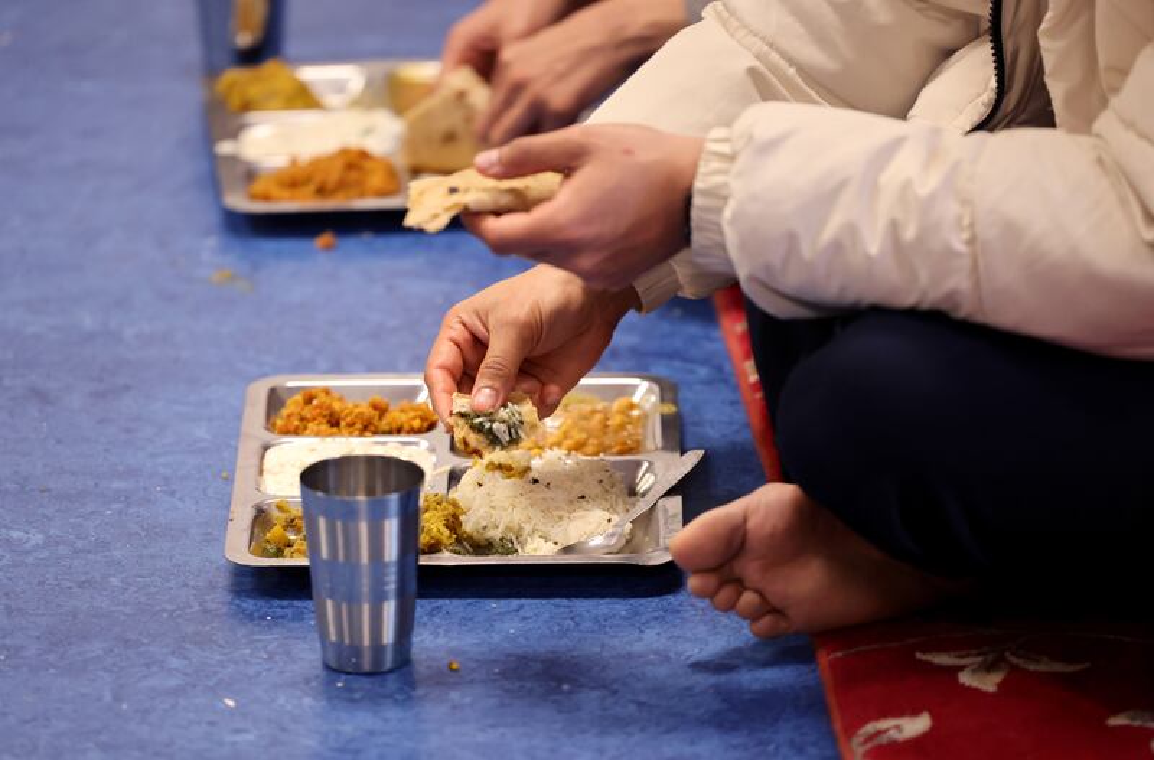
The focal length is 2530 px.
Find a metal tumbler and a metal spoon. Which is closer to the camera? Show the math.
Metal tumbler: at (364, 557), depth ≈ 152.4 cm
Metal spoon: at (638, 509), depth ≈ 171.3 cm
Compare the depths: 152.4 < 171.3
Answer: metal tumbler
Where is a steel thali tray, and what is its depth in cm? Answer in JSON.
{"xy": [455, 465], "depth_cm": 178.7}
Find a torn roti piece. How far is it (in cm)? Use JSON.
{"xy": [473, 196], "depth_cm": 155.7}
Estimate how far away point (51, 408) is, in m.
1.95
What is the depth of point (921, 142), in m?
1.47
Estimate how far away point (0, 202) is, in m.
2.45
